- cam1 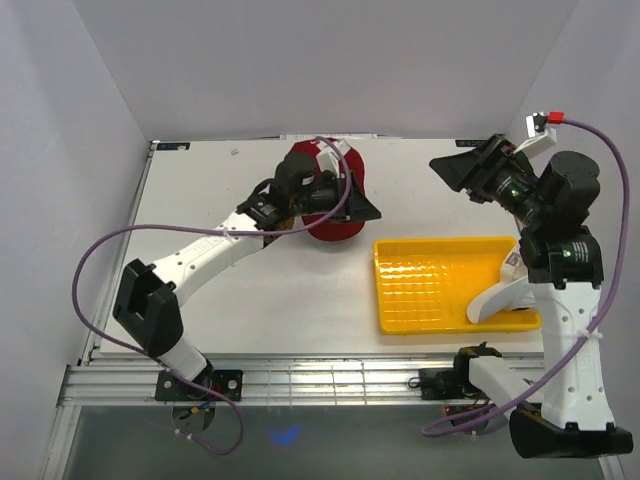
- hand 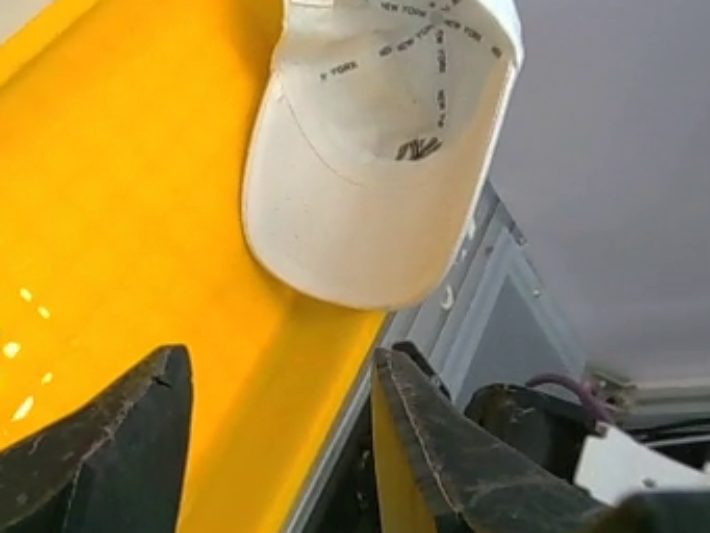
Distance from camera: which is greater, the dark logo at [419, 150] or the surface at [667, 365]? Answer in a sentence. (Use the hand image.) Comparing how far the dark logo at [419, 150] and the surface at [667, 365] are from the camera, the farther is the surface at [667, 365].
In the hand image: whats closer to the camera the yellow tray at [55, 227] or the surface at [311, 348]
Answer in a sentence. Depth-wise, of the yellow tray at [55, 227] and the surface at [311, 348], the nearer is the yellow tray at [55, 227].
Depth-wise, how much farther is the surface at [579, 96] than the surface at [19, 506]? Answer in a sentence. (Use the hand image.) The depth gap between the surface at [19, 506] and the farther surface at [579, 96] is 54.9 cm.
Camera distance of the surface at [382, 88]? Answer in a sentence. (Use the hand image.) The distance between the lens and the surface at [382, 88] is 52.7 cm.
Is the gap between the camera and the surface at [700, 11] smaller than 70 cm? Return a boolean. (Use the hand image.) True
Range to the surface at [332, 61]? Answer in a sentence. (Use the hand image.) The range from the camera to the surface at [332, 61] is 51.5 cm.
